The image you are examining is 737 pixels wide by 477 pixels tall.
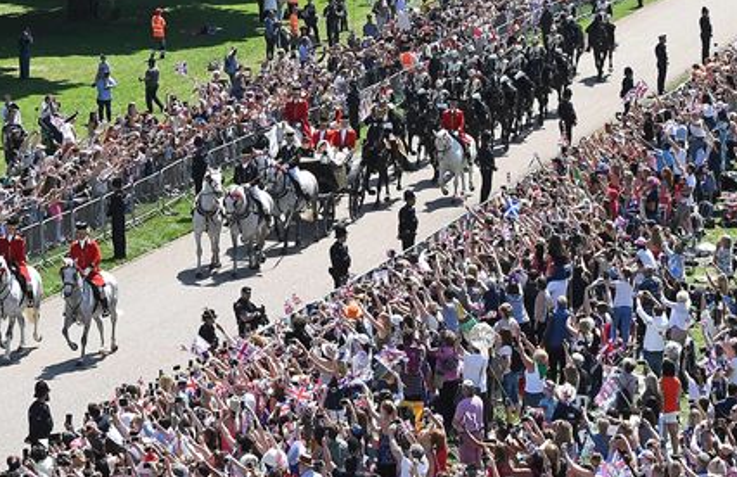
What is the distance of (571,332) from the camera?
31.6 meters

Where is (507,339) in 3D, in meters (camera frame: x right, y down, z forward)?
(1.80, 1.31, 30.51)

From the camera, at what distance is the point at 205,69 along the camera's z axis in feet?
194

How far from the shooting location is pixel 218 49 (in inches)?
2440

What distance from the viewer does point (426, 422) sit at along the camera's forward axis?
29.1 meters

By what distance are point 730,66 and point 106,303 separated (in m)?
16.6

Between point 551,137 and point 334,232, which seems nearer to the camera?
point 334,232

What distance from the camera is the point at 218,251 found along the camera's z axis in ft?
136

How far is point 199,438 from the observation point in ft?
88.5

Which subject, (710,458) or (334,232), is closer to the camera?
(710,458)

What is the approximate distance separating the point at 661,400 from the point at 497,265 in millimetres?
6065

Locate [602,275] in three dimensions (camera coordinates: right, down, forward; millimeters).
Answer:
(3335, 529, 33616)

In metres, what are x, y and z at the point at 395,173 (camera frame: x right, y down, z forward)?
(0.52, -1.26, 45.91)

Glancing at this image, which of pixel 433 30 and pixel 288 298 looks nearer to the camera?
pixel 288 298

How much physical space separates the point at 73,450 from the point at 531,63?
25.9 metres

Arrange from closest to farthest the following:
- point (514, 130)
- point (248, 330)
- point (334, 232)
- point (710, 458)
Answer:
point (710, 458), point (248, 330), point (334, 232), point (514, 130)

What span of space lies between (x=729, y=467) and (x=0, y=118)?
31.8m

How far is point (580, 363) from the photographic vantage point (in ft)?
98.1

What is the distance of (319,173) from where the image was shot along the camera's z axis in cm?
4309

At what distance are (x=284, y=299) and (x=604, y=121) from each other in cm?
1417

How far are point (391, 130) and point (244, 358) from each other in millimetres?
15505

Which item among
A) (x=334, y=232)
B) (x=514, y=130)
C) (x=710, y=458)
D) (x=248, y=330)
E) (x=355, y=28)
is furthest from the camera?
(x=355, y=28)

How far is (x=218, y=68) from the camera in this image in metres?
57.5
